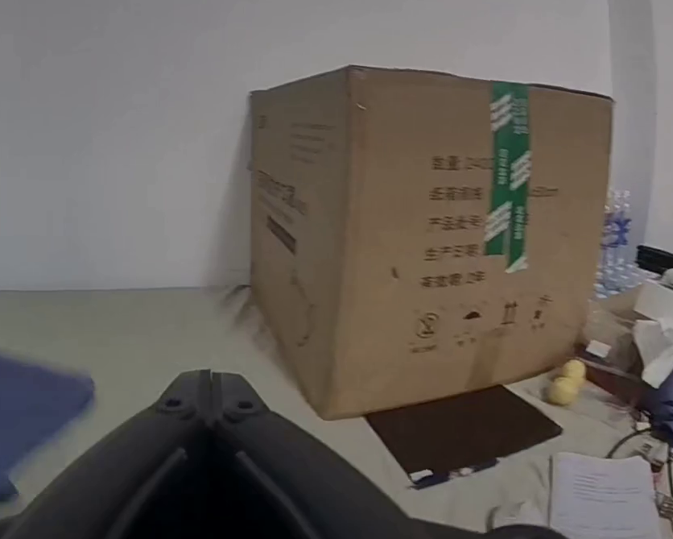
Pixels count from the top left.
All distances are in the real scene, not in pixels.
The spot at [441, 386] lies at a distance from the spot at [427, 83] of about 457 millimeters.
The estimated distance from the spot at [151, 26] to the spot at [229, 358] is 782 millimeters.
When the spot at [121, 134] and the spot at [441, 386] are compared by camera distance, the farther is the spot at [121, 134].
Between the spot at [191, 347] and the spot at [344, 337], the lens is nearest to the spot at [344, 337].
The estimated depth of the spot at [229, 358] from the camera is 816 millimeters.
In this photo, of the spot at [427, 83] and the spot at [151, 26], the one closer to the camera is the spot at [427, 83].
